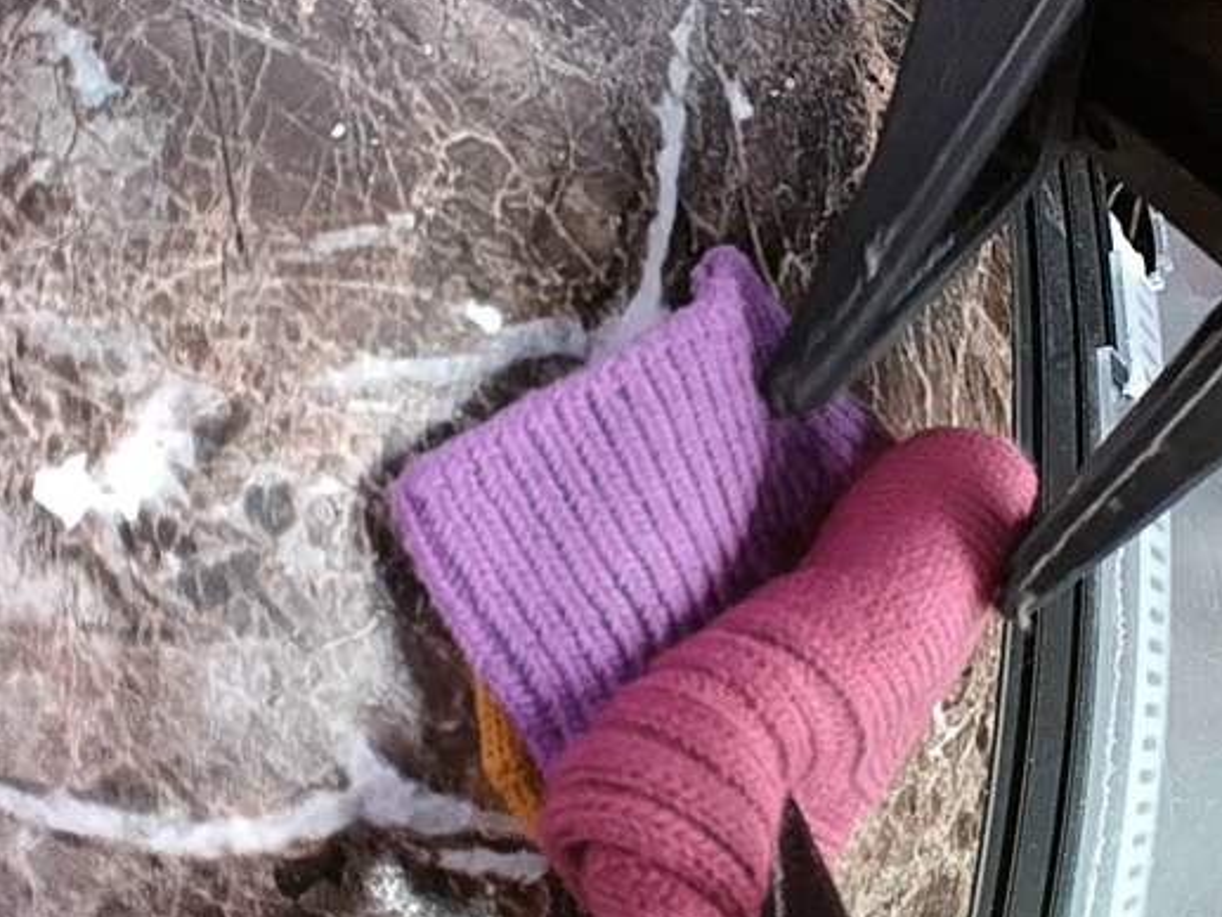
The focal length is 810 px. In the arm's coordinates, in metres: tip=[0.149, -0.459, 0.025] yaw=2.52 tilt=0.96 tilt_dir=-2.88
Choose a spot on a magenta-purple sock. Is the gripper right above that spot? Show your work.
Magenta-purple sock: pixel (634, 495)
Spot straight below the gripper: (645, 808)
Gap right in the picture: about -0.012 m
Gap up in the picture: about 0.041 m
Picture right, in the arm's axes = (cos(yaw), sin(yaw)) = (cos(2.52), sin(2.52)) = (-0.813, 0.582)
Picture up, in the arm's axes = (-sin(yaw), cos(yaw)) = (-0.582, -0.813)
Move = gap right * picture right + gap up * picture up = -0.012 * (-0.813, 0.582) + 0.041 * (-0.582, -0.813) = (-0.014, -0.040) m
Target = tip + move = (0.149, -0.459) + (-0.014, -0.040) = (0.135, -0.499) m
Distance to move = sqrt((-0.014)^2 + (-0.040)^2) = 0.042 m
Lined up (within 0.02 m)? 0.042 >= 0.02, so no
